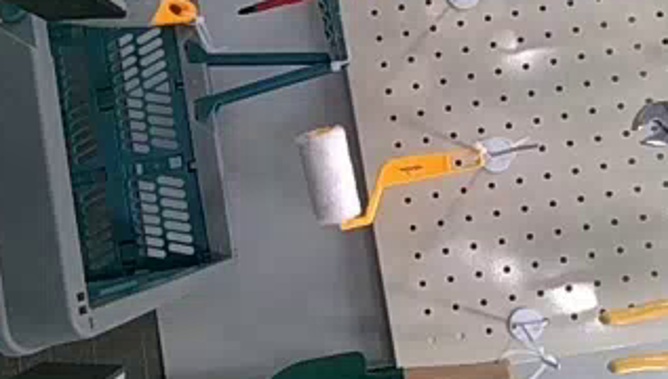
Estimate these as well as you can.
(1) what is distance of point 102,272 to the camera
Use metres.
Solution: I'd say 0.362 metres.
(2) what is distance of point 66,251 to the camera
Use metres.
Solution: I'd say 0.165 metres.
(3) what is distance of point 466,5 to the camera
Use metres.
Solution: I'd say 0.474 metres.
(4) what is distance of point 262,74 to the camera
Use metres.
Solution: I'd say 0.524 metres.
